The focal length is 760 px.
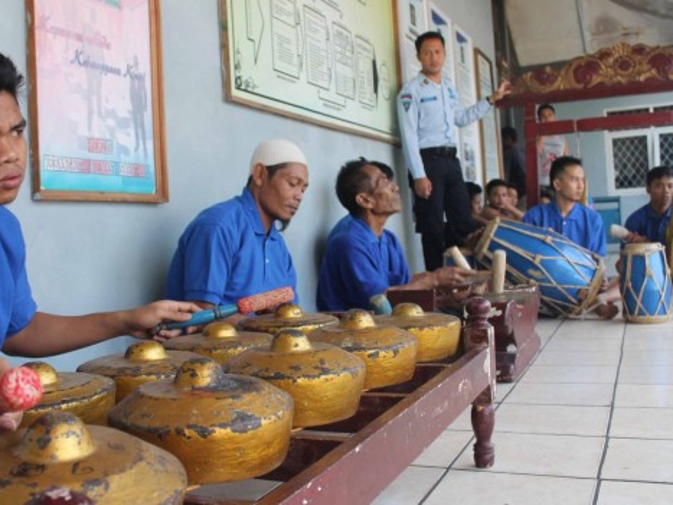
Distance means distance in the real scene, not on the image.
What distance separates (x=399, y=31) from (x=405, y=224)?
1316 millimetres

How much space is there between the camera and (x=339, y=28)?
4102mm

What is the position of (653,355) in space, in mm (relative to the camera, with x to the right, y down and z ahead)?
(1398, 455, 3434)

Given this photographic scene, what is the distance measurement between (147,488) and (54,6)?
1792mm

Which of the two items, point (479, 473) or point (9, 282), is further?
point (479, 473)

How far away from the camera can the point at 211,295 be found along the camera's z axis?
7.89 ft

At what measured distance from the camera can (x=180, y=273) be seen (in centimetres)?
253

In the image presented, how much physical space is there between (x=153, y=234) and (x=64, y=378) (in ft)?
4.93

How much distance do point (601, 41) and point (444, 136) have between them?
749cm

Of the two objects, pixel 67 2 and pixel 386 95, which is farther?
pixel 386 95

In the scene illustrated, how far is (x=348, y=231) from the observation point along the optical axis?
3296 millimetres

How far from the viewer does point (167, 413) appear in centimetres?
91

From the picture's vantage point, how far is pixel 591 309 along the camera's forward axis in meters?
4.76

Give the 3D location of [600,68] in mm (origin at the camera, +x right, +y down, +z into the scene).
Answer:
(1927, -1346, 5668)

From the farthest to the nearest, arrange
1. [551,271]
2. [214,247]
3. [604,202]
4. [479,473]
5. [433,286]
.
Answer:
[604,202]
[551,271]
[433,286]
[214,247]
[479,473]

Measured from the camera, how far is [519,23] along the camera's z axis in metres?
10.5

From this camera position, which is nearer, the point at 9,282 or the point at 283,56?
the point at 9,282

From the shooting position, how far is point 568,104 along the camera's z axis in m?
13.8

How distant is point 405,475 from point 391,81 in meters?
3.46

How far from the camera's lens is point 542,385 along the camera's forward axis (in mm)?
2928

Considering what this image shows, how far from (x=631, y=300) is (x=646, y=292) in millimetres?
92

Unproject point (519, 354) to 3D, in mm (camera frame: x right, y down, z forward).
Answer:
(753, 419, 3173)

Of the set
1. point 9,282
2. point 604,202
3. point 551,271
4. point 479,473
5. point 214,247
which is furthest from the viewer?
point 604,202
